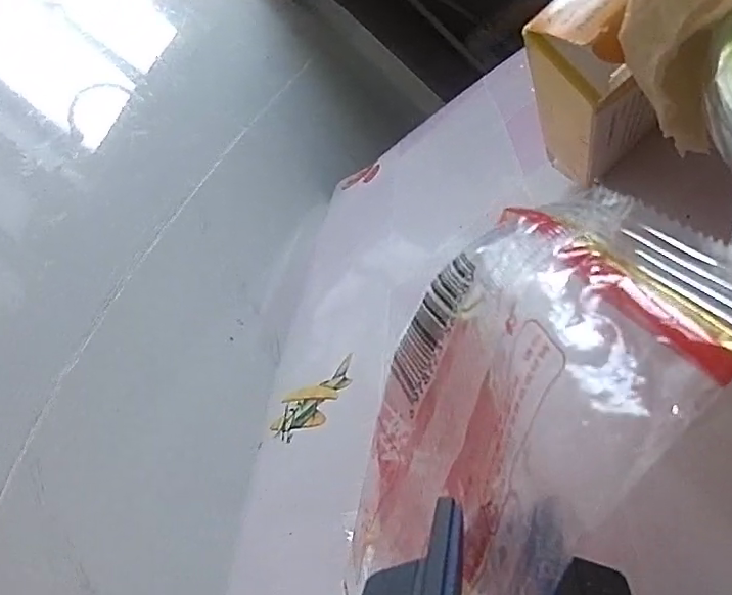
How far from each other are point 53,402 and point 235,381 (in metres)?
0.131

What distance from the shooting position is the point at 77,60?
0.477 meters

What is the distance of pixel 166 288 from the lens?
0.407m

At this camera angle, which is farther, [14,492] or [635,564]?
[14,492]

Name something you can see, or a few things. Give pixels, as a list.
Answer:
- clear red-printed wrapper (545, 386)

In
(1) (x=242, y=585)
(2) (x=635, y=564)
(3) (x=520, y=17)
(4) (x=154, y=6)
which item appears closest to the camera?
(2) (x=635, y=564)

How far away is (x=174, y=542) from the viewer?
0.970 feet

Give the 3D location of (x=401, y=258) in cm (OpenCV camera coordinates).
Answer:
(1.9, -2.1, 33.5)

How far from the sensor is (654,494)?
11.8 centimetres

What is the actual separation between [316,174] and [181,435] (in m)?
0.380

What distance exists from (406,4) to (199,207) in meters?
0.992

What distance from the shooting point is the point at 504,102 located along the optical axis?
381 millimetres

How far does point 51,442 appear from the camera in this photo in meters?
0.285

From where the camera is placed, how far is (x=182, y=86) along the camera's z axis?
57.2cm

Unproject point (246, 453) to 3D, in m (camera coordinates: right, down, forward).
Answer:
(-0.074, 0.093, 0.369)

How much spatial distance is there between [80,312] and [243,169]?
10.05 inches

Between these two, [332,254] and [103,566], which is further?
[332,254]

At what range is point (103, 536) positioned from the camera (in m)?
0.272
